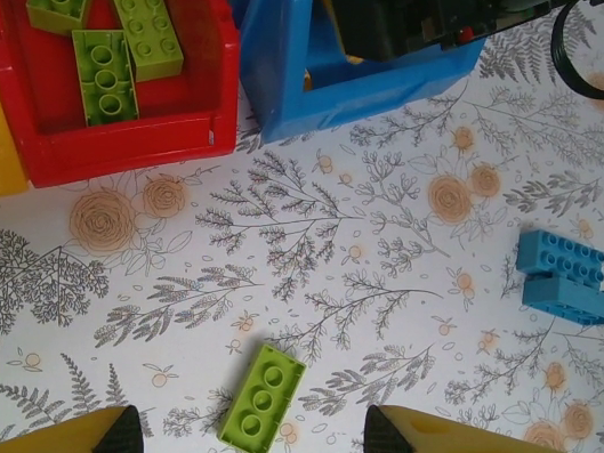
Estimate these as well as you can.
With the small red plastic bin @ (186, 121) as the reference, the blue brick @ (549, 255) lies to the right in the picture.
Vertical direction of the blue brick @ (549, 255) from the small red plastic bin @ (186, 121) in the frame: down
